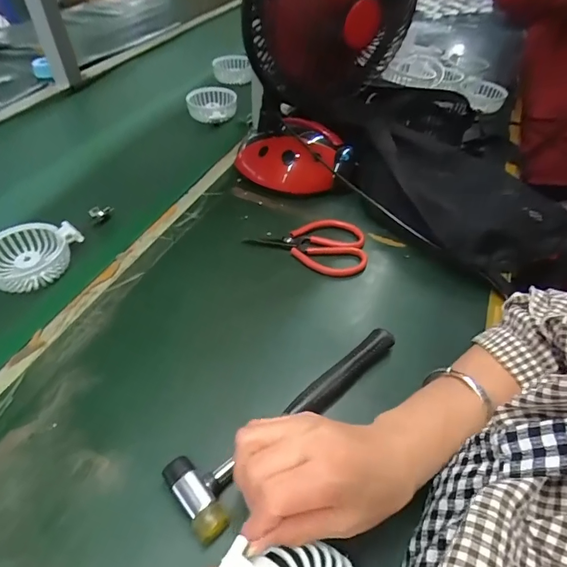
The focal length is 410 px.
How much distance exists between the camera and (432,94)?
557 mm

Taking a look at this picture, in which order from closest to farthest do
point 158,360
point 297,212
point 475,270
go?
point 158,360
point 475,270
point 297,212

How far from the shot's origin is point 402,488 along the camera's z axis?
25.0 cm

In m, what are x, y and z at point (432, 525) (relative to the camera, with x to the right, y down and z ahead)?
(0.092, 0.149, 0.251)

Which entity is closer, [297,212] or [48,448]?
[48,448]

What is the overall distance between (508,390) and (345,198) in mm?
327

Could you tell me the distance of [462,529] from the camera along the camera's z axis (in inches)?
7.55

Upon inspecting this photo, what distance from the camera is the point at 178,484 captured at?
30.2 cm

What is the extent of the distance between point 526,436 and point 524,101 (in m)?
0.654

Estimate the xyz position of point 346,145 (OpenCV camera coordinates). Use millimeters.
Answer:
(86, -189, 558)

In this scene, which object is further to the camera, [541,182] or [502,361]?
[541,182]

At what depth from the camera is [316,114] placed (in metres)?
0.567

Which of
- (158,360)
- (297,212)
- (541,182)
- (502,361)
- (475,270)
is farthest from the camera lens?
(541,182)

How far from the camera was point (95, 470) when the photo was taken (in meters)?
0.322

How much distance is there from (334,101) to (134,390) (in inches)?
16.64

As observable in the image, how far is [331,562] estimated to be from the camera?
246 mm

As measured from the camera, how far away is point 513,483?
203 millimetres

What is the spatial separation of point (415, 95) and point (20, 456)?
0.601 m

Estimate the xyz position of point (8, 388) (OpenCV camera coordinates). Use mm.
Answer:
(-243, 93, 359)

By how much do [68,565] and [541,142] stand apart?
34.71 inches

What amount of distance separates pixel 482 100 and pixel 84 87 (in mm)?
761

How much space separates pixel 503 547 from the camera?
185 millimetres

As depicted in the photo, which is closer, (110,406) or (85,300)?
(110,406)
